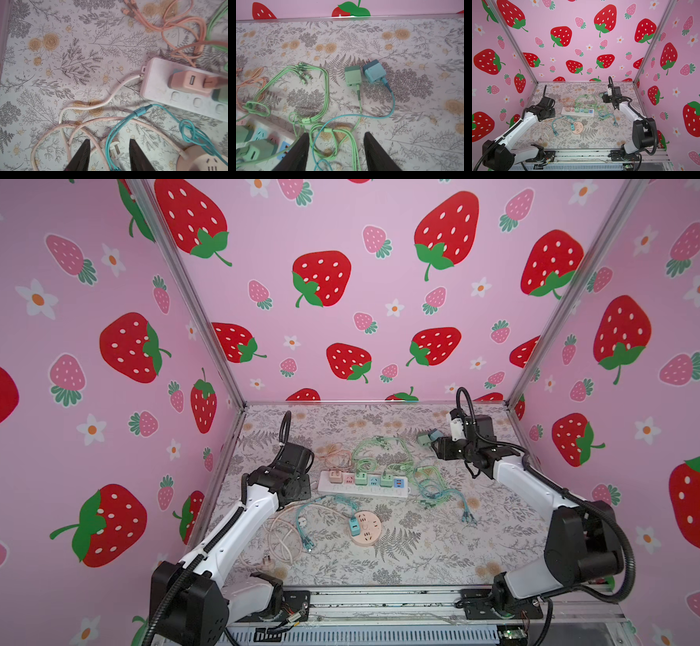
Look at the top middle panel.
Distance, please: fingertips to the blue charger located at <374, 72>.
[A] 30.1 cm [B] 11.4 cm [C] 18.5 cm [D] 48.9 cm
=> C
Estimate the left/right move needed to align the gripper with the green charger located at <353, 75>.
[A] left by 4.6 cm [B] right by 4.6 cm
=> B
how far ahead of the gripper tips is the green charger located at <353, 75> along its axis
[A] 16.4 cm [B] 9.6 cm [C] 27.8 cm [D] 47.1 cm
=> A
